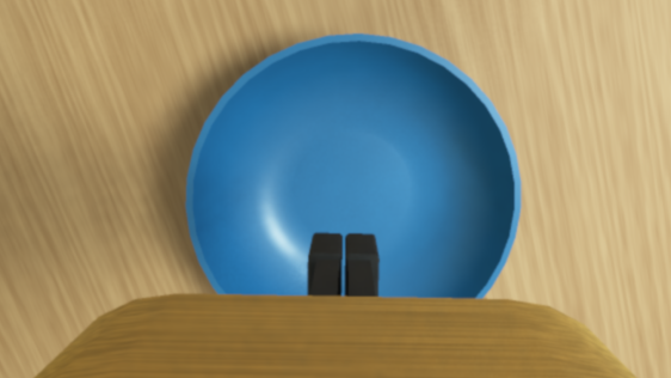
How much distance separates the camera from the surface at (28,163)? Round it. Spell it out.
Twenty-eight centimetres.

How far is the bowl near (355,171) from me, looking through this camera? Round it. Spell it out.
Twenty-eight centimetres.

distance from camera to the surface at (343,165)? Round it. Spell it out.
Twenty-eight centimetres.

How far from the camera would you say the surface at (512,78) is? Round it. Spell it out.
Twenty-seven centimetres.

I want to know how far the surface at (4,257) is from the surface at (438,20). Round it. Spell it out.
Twenty-five centimetres.

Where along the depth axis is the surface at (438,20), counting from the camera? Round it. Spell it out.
Twenty-seven centimetres.

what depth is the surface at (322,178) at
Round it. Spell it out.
Twenty-eight centimetres.

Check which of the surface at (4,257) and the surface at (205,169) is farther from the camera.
The surface at (4,257).

